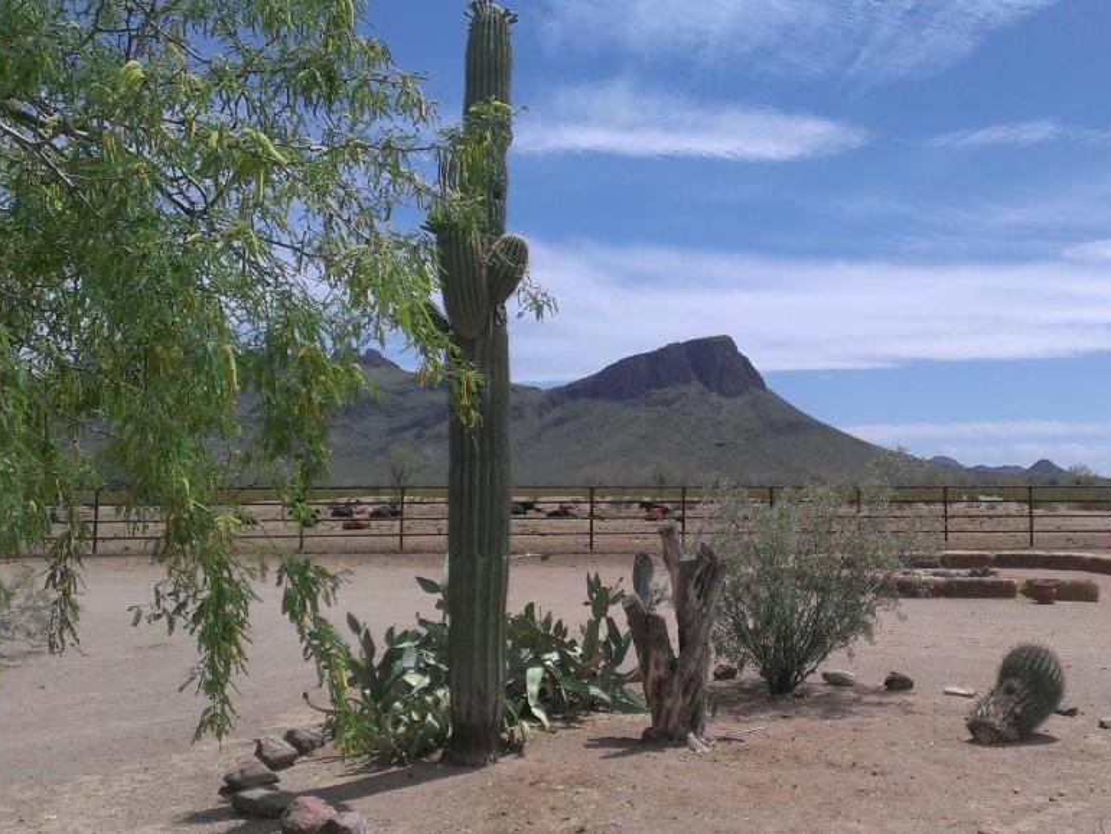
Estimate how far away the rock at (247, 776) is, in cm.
718.6
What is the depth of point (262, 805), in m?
6.781
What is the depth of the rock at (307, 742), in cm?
844.5
